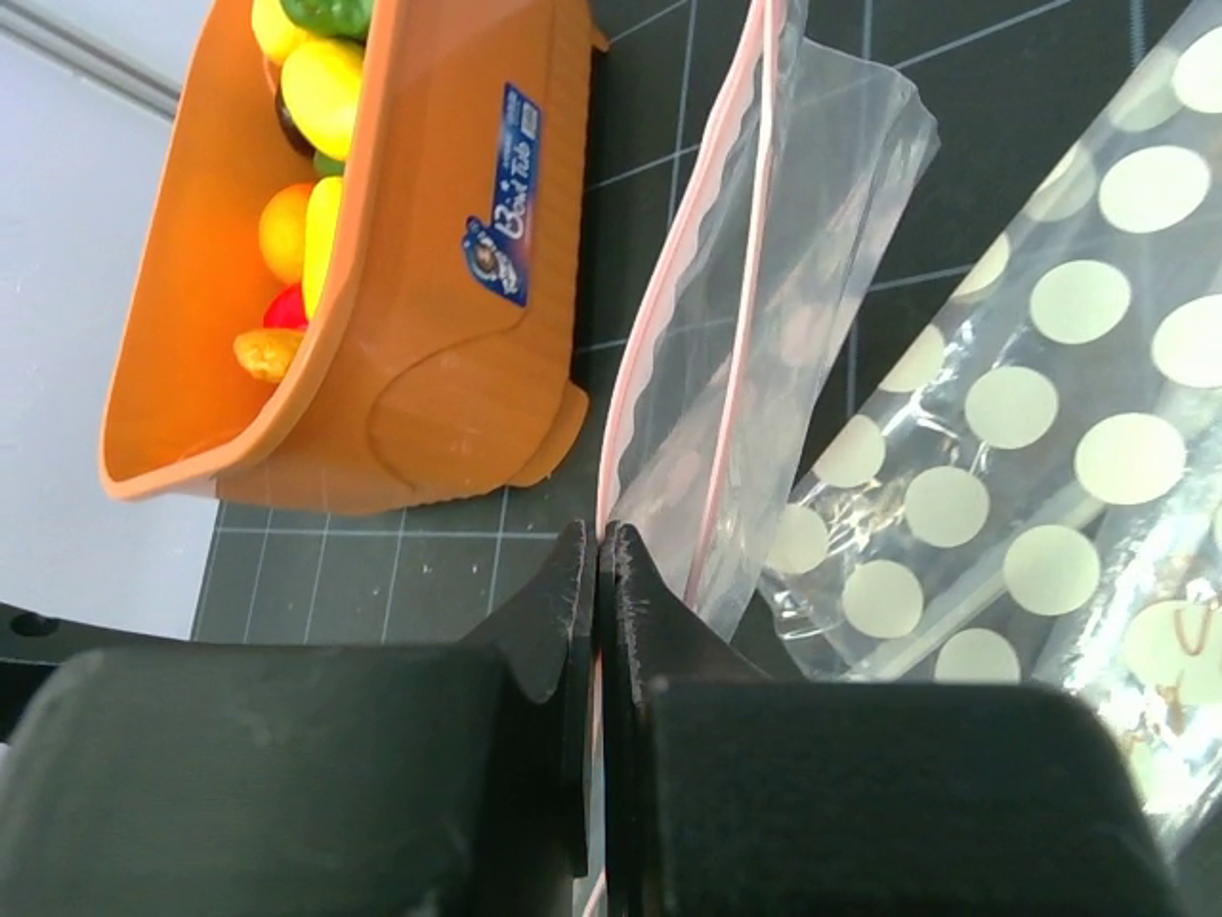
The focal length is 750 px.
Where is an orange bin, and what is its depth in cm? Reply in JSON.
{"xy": [426, 392], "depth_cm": 32.9}
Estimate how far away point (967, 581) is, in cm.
25.6
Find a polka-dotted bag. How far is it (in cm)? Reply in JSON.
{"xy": [1012, 516], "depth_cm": 25.1}
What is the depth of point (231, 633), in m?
0.639
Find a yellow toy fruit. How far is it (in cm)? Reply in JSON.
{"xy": [281, 224], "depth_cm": 49.0}
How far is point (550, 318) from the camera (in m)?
0.384
